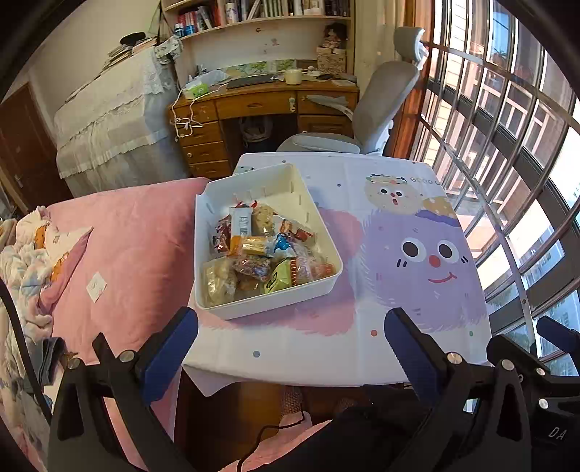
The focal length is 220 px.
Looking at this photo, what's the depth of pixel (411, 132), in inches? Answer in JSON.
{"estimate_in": 35}
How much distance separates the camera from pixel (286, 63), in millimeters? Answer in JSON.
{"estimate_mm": 1270}
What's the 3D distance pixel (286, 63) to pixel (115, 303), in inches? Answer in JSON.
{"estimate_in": 71}
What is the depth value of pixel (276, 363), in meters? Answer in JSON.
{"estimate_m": 0.35}
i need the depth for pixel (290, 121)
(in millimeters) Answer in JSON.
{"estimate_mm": 1517}
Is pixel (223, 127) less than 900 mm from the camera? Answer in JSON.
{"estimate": false}
